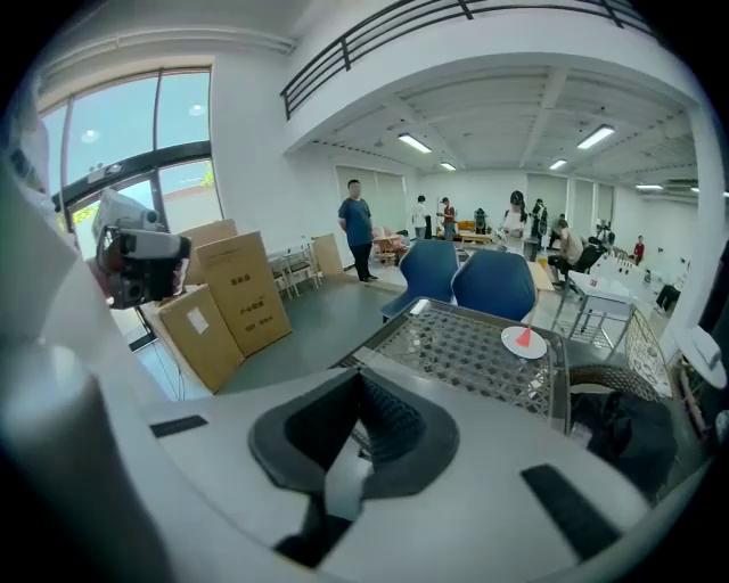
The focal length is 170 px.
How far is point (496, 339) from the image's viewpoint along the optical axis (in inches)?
18.74

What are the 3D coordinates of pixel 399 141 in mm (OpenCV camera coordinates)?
(793, -3296, 3151)

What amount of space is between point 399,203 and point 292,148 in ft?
13.066

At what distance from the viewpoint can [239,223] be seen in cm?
231.0

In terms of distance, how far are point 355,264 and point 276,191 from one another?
1938 mm

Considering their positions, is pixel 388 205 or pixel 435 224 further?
pixel 435 224

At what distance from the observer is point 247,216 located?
2371 millimetres

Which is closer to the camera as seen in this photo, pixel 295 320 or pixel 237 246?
pixel 237 246

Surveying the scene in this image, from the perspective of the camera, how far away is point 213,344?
1.060 m

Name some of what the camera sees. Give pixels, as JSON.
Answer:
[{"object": "wedge", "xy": [523, 336]}]

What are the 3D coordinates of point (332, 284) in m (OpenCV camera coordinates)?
(-0.554, -0.057, 2.921)

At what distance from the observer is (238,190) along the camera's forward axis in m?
2.156

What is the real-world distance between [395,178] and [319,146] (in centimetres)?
300.4

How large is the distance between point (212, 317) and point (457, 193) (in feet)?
23.426

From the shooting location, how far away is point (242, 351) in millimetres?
1331

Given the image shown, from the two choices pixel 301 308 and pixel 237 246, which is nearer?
pixel 237 246

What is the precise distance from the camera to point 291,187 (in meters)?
2.764

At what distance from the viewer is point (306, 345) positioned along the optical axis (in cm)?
151.5
